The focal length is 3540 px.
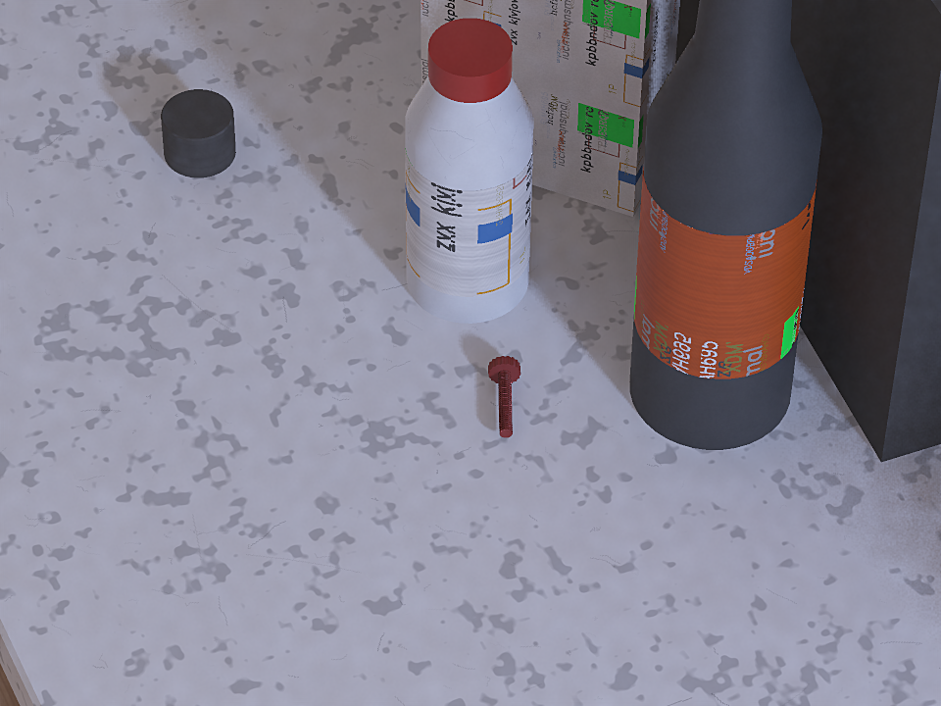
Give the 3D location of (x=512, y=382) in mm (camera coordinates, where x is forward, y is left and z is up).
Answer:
(1310, -15, -11)

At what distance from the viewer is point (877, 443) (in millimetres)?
1286

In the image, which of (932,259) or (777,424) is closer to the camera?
(932,259)

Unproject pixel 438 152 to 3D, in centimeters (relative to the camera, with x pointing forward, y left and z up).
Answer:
(126.7, 1.1, 7.2)

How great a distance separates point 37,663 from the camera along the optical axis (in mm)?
1226

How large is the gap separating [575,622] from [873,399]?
13.9cm

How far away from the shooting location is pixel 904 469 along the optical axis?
1.286 metres

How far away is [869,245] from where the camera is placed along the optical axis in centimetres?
124.0

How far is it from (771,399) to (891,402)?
1.78 inches

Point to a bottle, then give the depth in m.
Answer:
(469,177), 1.271 m

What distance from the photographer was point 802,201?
3.963 ft

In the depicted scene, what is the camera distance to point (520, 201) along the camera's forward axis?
4.247 feet

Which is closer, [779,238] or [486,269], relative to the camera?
[779,238]

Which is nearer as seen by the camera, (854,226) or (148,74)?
(854,226)

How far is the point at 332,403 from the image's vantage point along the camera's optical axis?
1304 mm

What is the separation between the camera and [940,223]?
1.197 m

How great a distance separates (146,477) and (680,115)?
245 mm

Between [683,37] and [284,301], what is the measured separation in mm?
186
